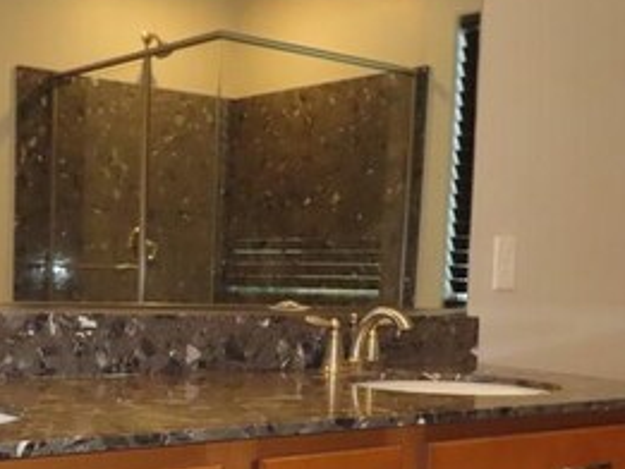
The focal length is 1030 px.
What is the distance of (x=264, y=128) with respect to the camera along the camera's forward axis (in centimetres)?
202

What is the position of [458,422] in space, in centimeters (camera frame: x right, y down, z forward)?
(21, 27, 147)

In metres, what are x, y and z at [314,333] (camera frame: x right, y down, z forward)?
(0.00, 0.20, 2.02)

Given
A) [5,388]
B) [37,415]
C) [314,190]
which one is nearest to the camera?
[37,415]

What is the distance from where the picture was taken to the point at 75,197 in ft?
5.67

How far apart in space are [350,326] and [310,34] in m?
0.59

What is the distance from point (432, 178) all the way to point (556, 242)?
1.30 feet

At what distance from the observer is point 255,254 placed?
2.01 m

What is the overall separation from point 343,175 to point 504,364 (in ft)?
1.94

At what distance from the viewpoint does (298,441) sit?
4.23 feet

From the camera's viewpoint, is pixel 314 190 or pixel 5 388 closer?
pixel 5 388

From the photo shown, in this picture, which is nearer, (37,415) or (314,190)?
(37,415)

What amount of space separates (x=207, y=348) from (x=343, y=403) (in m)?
0.45

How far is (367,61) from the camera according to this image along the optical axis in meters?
2.21

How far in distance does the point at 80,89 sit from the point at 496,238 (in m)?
1.05

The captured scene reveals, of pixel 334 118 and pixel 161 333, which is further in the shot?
pixel 334 118

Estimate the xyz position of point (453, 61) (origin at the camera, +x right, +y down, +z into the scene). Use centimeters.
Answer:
(31, -37, 233)

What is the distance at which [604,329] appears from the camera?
264 centimetres

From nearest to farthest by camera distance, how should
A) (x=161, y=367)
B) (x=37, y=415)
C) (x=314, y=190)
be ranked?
(x=37, y=415)
(x=161, y=367)
(x=314, y=190)

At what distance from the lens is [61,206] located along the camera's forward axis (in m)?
1.71

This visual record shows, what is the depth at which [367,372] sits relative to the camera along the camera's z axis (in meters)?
2.01

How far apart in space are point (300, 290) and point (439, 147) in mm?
492

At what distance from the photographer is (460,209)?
2.32 m
